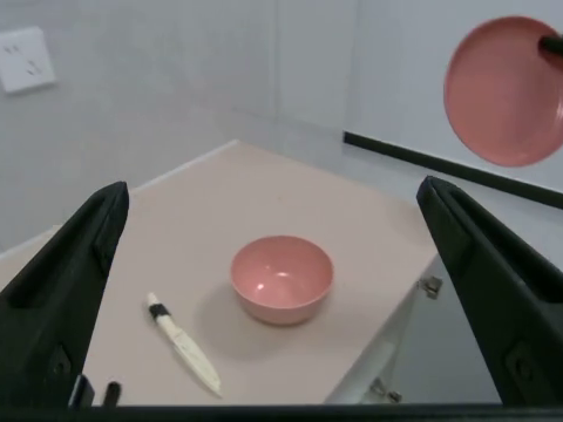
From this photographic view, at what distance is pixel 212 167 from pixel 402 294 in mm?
563

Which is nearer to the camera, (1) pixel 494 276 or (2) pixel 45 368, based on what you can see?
(2) pixel 45 368

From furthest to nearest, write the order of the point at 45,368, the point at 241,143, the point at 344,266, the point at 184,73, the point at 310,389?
1. the point at 241,143
2. the point at 184,73
3. the point at 344,266
4. the point at 310,389
5. the point at 45,368

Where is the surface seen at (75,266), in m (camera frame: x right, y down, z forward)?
(-0.048, 0.013, 0.085)

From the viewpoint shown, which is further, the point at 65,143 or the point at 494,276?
the point at 65,143

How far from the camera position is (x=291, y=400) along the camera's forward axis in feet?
1.48

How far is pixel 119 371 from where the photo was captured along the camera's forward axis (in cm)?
47.5

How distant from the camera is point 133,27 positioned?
0.70 metres

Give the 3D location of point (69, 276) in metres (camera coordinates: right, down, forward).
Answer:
(-0.048, 0.015, 0.082)

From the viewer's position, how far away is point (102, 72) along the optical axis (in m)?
0.69

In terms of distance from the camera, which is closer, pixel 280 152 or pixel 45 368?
pixel 45 368

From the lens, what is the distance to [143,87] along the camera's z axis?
2.530 feet

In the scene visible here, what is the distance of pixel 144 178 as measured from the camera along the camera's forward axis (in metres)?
0.87

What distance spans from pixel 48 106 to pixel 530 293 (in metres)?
0.74

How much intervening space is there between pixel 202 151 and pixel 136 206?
261 mm

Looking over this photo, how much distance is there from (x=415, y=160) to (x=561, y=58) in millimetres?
1469

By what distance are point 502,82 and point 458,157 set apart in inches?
56.28

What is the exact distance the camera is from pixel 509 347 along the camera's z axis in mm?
89

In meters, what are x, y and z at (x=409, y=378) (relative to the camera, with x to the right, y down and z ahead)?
(0.310, 0.407, 0.947)

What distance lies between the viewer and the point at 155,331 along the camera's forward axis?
20.82 inches

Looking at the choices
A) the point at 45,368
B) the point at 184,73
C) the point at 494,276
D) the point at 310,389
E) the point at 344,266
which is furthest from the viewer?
the point at 184,73

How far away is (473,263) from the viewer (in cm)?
10.2

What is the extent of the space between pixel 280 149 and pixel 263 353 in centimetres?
87.7
